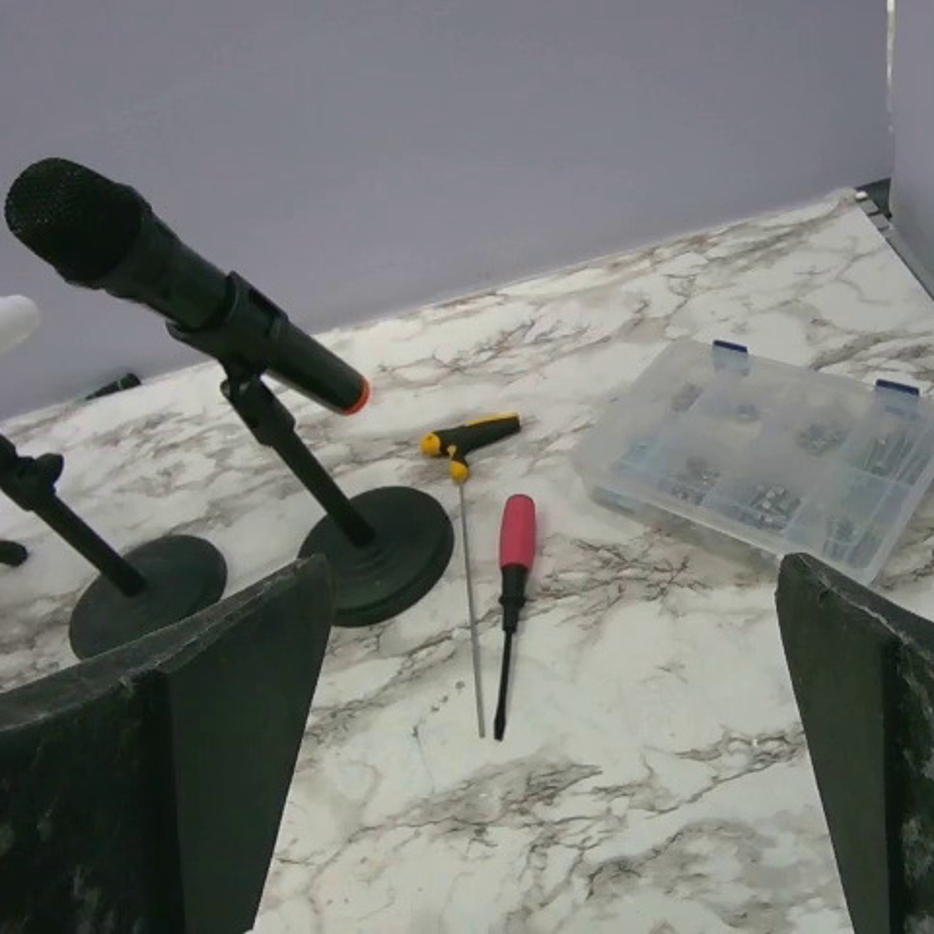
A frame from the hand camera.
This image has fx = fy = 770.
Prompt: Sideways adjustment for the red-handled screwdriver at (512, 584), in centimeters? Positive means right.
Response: -3.5

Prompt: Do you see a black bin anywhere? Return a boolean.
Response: False

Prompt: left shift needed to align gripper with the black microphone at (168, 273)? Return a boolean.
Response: True

